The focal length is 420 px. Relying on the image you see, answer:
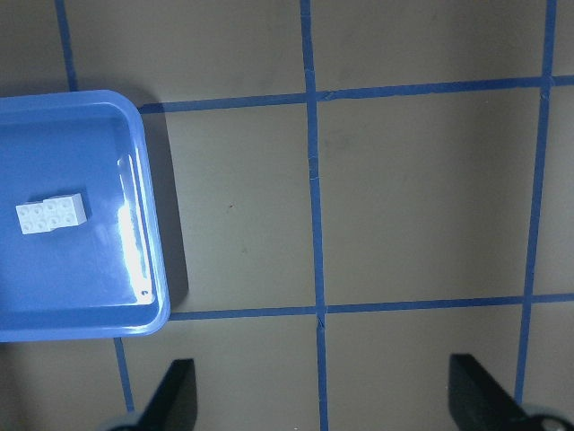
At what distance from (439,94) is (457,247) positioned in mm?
168

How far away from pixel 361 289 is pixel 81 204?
32.9 centimetres

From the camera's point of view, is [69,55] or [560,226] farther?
[560,226]

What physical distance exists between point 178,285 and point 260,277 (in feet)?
0.320

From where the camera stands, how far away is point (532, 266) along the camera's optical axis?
472 mm

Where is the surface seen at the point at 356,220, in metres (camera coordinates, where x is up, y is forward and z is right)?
(-0.005, 0.463, 0.075)

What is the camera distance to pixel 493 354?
50.1 centimetres

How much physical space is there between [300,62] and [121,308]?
345 millimetres

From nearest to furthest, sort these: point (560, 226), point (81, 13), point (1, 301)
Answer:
point (81, 13) < point (560, 226) < point (1, 301)

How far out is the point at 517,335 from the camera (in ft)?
1.622

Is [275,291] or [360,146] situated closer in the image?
[360,146]

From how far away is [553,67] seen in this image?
1.372 ft

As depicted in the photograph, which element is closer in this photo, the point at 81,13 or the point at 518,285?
the point at 81,13

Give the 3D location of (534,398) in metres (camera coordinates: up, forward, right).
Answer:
(-0.227, 0.516, 0.305)

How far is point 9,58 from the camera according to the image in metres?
0.429

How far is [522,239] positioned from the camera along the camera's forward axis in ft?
1.523

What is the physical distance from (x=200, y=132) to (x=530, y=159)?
352 mm

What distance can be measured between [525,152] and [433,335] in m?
0.230

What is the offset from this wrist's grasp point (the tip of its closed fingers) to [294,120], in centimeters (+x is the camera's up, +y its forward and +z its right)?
(15.7, 27.8, -0.6)

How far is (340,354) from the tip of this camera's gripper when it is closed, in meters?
0.367

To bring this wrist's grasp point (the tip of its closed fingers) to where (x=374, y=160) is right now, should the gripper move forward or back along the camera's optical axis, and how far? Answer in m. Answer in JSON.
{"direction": "forward", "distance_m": 0.286}

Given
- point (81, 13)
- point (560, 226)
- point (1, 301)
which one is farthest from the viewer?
point (1, 301)

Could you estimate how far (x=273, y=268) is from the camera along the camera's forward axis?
48.0 cm

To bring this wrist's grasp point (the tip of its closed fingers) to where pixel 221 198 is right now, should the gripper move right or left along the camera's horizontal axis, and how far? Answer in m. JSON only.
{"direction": "left", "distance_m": 0.086}

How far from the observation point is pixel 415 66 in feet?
1.383

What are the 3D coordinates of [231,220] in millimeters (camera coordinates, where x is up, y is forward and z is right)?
(-5, 467, -64)

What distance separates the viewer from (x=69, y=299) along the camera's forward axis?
49.5cm
